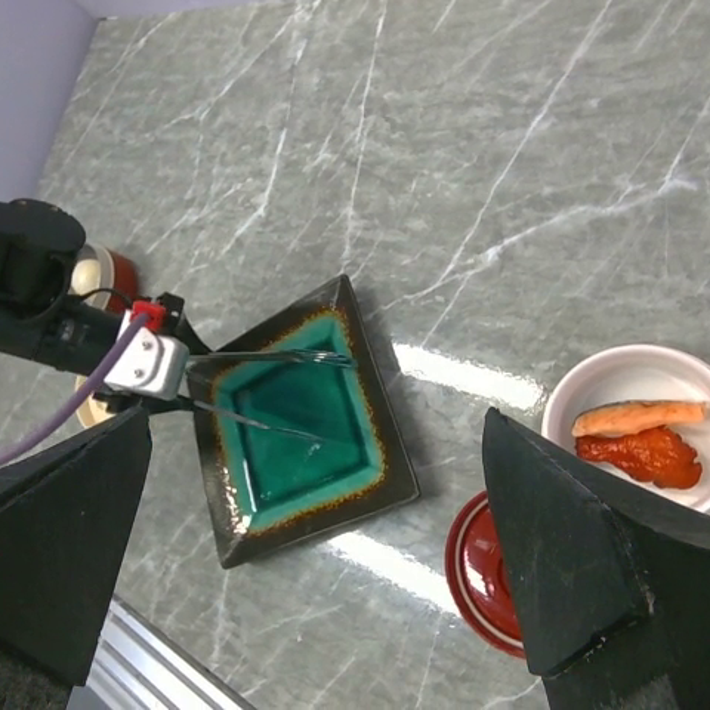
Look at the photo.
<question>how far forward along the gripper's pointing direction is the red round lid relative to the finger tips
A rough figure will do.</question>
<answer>Around 69 millimetres.</answer>
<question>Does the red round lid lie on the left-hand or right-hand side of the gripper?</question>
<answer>Right.</answer>
